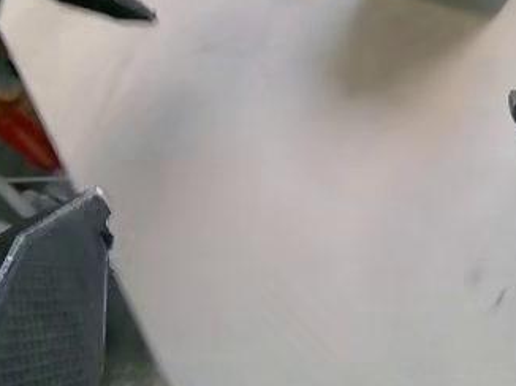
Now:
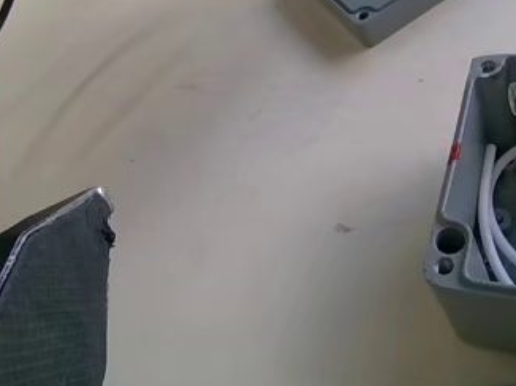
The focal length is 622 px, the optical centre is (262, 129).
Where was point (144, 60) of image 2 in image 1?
[157, 48]
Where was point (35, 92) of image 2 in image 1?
[78, 110]
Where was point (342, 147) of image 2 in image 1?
[336, 41]
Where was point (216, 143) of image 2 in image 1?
[237, 82]
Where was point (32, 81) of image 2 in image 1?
[72, 103]
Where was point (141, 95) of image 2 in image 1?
[165, 75]
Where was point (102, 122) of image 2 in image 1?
[141, 108]
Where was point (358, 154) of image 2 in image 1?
[350, 40]
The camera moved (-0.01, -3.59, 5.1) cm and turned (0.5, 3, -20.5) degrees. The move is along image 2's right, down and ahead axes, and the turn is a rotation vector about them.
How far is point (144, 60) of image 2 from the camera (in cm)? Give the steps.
In image 1: (157, 48)
Lens distortion: small
With the camera's turn undone = (157, 48) rotated by (-0.5, -3, 20.5) degrees = (159, 15)
Disparity in y = 15 - 60 = -45 px
Pixels from centre = 15 - 129 = -114 px
Depth = (focal length × move down - pixels from centre × move ahead) / disparity = (622 × (-3.59) - (-114) × 5.1) / (-45) = (-2232.98 - (-581.4)) / (-45) = -1651.58 / (-45) = 36.7 cm
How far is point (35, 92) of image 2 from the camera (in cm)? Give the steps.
In image 1: (78, 110)
Lens distortion: small
With the camera's turn undone = (78, 110) rotated by (-0.5, -3, 20.5) degrees = (61, 45)
Disparity in y = 45 - 92 = -47 px
Pixels from centre = 45 - 129 = -84 px
Depth = (focal length × move down - pixels from centre × move ahead) / disparity = (622 × (-3.59) - (-84) × 5.1) / (-47) = (-2232.98 - (-428.4)) / (-47) = -1804.58 / (-47) = 38.4 cm
